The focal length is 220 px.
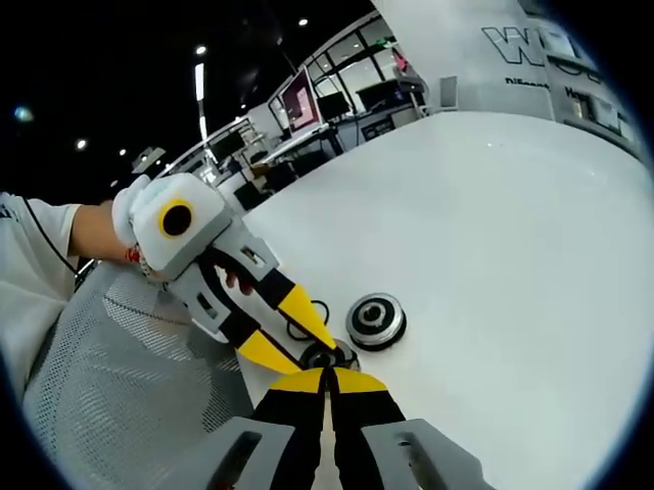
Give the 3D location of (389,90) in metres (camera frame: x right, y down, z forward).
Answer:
(0.846, -2.395, 2.194)

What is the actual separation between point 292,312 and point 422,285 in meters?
0.11

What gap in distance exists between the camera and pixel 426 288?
0.535 ft

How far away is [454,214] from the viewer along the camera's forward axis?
0.698 ft

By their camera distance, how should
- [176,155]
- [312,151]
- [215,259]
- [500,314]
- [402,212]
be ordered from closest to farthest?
[500,314]
[215,259]
[402,212]
[312,151]
[176,155]

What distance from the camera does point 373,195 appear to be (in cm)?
32.8

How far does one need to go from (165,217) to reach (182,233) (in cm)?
1.9

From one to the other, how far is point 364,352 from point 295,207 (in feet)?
1.14

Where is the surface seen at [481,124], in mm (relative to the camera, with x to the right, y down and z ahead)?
(499, -454, 460)

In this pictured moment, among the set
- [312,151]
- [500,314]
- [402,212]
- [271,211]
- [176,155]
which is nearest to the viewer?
[500,314]

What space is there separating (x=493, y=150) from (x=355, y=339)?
0.45 m

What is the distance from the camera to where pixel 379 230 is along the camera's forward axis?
0.823ft

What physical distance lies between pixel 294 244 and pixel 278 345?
196 millimetres

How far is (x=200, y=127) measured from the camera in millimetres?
3407

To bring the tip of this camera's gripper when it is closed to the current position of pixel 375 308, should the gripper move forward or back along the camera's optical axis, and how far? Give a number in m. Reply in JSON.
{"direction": "forward", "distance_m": 0.023}

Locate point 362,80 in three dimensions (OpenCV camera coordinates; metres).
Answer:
(0.568, -3.109, 2.656)

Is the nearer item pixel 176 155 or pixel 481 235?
pixel 481 235

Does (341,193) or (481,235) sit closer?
(481,235)

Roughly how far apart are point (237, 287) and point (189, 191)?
195mm

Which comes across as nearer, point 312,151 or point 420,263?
point 420,263

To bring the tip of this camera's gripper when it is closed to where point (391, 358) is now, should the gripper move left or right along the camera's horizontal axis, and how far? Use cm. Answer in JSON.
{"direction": "right", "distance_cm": 3.9}

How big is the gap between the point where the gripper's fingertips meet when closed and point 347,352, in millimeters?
14

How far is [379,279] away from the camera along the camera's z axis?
0.635 feet

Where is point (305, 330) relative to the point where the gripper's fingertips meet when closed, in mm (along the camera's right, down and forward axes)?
(-20, -16, 16)

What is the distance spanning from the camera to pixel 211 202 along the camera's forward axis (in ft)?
0.45

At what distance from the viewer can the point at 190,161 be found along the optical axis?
409.7cm

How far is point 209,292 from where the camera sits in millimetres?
144
